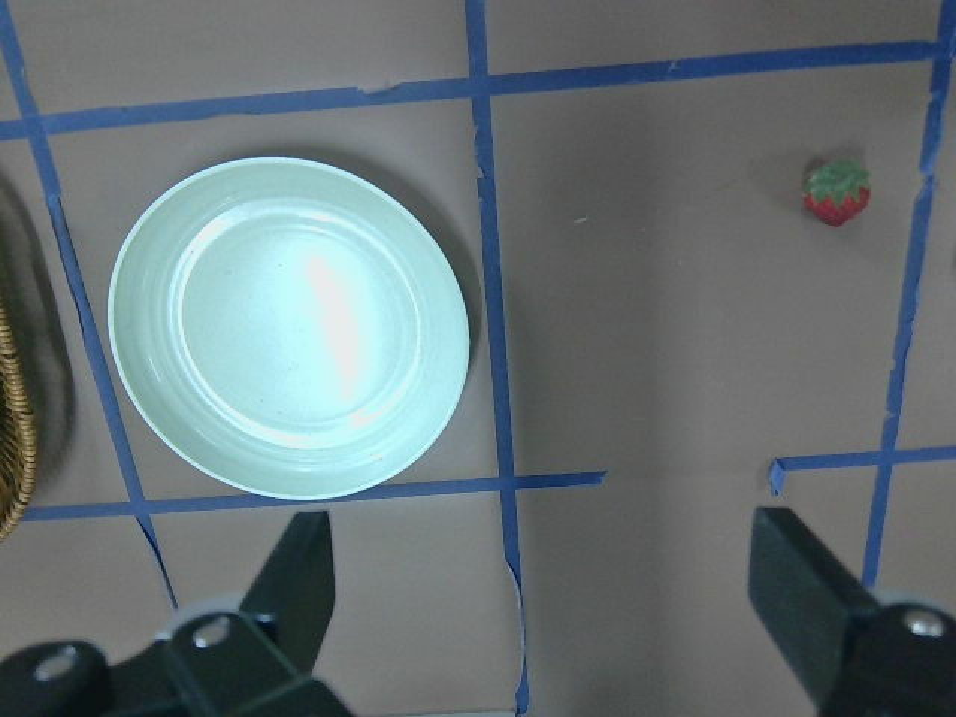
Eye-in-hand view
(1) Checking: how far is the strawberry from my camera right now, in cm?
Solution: The strawberry sits about 35.3 cm away.
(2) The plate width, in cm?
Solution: Close to 19.7 cm.
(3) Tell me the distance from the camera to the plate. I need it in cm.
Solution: I'd say 39.9 cm.
